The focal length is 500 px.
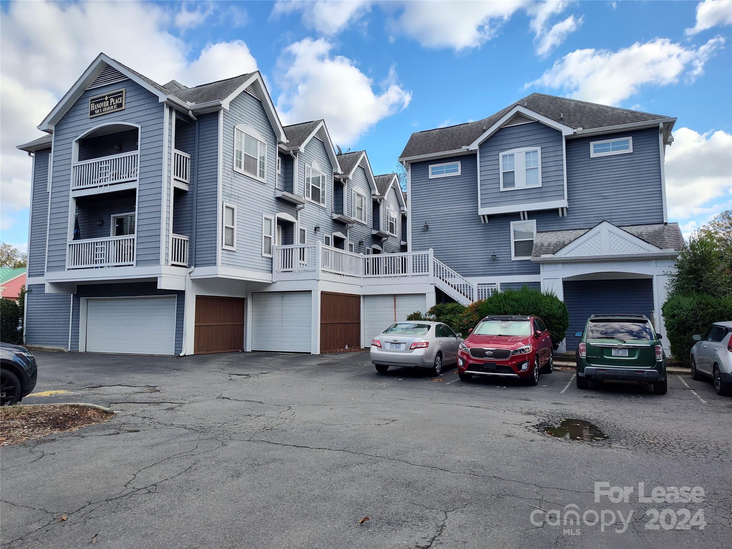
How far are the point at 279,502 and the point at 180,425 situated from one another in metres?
3.69

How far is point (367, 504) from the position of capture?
4449 millimetres

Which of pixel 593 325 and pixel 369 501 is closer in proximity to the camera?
pixel 369 501

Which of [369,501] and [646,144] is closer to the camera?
[369,501]

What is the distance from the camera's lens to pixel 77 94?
19.5m

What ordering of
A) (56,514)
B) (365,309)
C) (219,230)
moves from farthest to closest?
(365,309) > (219,230) > (56,514)

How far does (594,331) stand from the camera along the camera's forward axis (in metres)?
11.4

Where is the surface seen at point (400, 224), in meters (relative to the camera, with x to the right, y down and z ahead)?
(2.51, -3.66, 36.34)

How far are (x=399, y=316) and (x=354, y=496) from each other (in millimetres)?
16895

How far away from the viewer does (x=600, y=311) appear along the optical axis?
20156 millimetres

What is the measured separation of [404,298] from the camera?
2136 cm

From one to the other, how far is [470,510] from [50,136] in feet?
82.5

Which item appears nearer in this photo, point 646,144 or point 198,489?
point 198,489

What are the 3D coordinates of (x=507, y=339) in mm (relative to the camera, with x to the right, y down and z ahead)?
(3489, 1597, 12273)

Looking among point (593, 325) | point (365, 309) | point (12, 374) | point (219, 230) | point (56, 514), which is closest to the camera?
point (56, 514)

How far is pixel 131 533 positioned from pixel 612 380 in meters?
10.5

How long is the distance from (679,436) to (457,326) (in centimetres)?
1122

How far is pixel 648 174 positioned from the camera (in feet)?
64.8

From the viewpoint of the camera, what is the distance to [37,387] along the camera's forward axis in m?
11.1

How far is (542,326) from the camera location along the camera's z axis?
14273mm

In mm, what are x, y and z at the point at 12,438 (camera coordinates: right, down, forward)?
(-4653, 2163, 6566)

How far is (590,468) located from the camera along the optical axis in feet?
18.1

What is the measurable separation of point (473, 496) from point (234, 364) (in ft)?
41.1
